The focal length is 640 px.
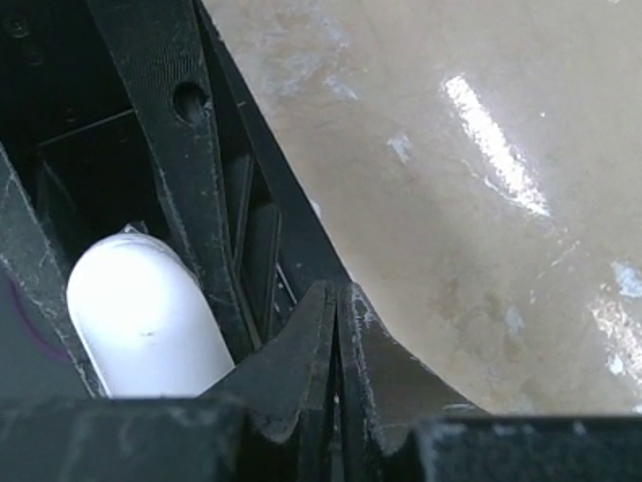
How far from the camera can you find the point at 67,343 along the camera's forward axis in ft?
0.477

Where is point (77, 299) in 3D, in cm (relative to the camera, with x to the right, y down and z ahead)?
(-5.1, 1.2, 13.4)

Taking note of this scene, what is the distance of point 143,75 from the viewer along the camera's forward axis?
0.463 ft

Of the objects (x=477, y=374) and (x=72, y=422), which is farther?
(x=477, y=374)

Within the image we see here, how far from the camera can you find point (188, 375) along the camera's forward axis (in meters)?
0.136

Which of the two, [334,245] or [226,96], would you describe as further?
[334,245]

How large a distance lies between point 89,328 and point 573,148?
0.326 metres

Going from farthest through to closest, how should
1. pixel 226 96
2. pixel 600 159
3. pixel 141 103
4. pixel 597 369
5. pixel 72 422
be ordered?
1. pixel 600 159
2. pixel 597 369
3. pixel 226 96
4. pixel 141 103
5. pixel 72 422

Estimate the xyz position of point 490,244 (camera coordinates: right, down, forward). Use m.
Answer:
(0.102, 0.002, 0.382)

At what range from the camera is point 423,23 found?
42.8 centimetres

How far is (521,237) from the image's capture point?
1.238ft

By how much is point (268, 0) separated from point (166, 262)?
37.8 cm

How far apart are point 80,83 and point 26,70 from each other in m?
0.012

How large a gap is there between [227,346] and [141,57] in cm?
6.8

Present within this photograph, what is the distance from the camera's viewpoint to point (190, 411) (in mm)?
35

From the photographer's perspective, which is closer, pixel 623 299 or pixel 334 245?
pixel 623 299

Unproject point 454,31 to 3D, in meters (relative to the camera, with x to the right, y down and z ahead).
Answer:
(0.090, -0.140, 0.420)

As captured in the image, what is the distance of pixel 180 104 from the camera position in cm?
14.6

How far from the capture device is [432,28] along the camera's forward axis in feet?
1.395

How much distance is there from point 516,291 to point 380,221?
0.307 ft

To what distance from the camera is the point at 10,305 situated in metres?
0.462

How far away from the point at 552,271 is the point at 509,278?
0.96 inches

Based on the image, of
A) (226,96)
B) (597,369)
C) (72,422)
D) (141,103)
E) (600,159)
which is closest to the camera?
(72,422)
